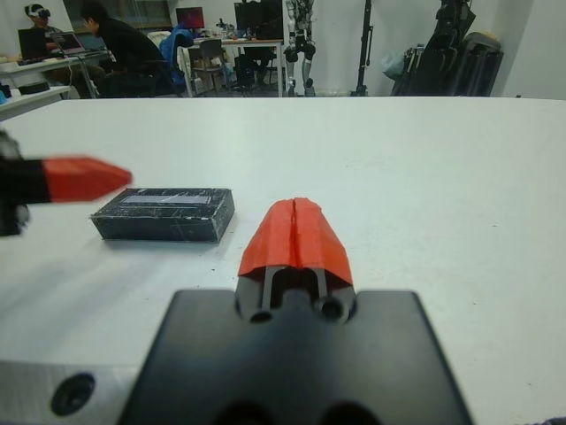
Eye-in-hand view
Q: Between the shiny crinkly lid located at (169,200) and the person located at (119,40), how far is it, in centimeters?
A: approx. 255.6 cm
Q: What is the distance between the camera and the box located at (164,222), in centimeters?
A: approx. 22.4 cm
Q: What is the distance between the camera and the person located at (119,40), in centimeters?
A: approx. 199.1 cm
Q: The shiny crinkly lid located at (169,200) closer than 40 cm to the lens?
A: yes
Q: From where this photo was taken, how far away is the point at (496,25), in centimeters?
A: approx. 226.5 cm
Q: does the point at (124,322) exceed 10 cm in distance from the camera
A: yes
